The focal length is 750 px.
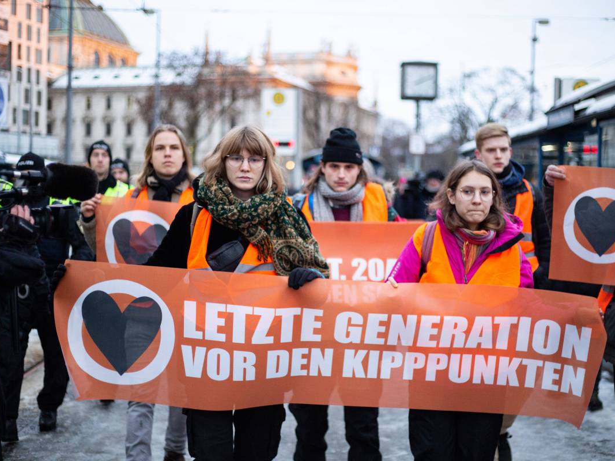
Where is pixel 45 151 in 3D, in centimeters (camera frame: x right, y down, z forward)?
(-1037, -312, 3007)

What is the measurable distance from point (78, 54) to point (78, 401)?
18.7m

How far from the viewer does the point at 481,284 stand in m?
3.66

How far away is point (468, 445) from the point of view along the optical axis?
356cm

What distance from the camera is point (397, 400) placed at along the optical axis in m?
3.76

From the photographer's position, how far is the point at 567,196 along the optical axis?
4.17 metres

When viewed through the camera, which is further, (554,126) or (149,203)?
(554,126)

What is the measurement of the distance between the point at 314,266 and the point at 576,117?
7971 mm

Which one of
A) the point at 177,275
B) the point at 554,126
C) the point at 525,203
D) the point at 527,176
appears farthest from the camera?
the point at 527,176

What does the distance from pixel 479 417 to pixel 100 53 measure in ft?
108

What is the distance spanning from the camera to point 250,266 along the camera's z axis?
3.63m

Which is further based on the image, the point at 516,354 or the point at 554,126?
the point at 554,126

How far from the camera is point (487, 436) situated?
3.57 m

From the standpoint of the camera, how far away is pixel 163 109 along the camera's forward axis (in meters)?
51.8

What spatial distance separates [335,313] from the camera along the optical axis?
12.3 ft

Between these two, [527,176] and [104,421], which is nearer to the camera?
[104,421]

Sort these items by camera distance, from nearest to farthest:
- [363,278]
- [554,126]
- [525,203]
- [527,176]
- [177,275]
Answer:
1. [177,275]
2. [525,203]
3. [363,278]
4. [554,126]
5. [527,176]

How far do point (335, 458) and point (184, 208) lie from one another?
2358mm

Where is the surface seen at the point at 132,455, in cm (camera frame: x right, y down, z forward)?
(-101, 130, 438)

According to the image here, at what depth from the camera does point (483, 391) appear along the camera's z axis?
12.1 feet

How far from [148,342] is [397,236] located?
257 centimetres

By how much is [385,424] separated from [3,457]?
281cm

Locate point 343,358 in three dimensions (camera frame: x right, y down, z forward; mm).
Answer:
(182, 640, 3779)
